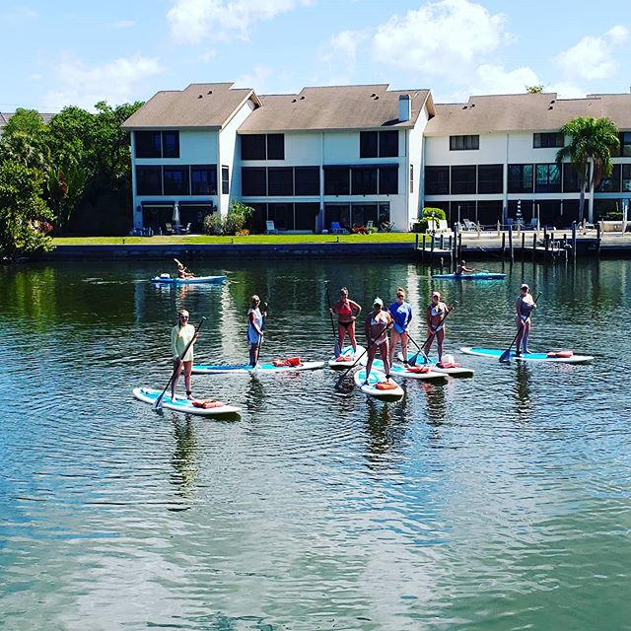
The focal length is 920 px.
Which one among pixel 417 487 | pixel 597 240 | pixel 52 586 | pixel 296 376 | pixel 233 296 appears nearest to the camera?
pixel 52 586

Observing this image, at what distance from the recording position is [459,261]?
72500mm

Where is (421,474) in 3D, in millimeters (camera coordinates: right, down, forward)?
(2248, 3377, 19453)

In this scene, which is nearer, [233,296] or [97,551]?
[97,551]

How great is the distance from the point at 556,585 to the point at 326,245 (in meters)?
65.4

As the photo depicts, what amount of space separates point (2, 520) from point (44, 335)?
21.9 meters

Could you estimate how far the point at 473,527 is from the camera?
16.7m

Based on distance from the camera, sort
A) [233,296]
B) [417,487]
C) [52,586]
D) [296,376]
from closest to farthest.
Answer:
[52,586], [417,487], [296,376], [233,296]

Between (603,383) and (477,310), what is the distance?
17204 millimetres

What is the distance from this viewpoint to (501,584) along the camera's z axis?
14.7 m

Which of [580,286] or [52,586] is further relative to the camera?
[580,286]

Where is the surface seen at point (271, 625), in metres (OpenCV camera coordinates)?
(-0.65, 4.60, 13.59)

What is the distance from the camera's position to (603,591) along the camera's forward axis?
1445 cm

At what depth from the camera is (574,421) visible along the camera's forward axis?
23.3 meters

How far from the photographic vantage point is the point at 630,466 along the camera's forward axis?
19.8 metres

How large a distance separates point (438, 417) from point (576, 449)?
3.95 metres

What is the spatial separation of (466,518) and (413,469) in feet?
9.19

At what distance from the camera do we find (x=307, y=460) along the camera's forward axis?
20391 mm

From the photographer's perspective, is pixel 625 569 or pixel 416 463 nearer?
pixel 625 569

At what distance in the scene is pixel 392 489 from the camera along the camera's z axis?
18.6m

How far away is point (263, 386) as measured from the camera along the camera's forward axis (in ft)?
90.0

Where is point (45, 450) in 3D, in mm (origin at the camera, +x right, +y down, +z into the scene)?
(-6289, 3139, 21391)

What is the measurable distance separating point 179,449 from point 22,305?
102 feet
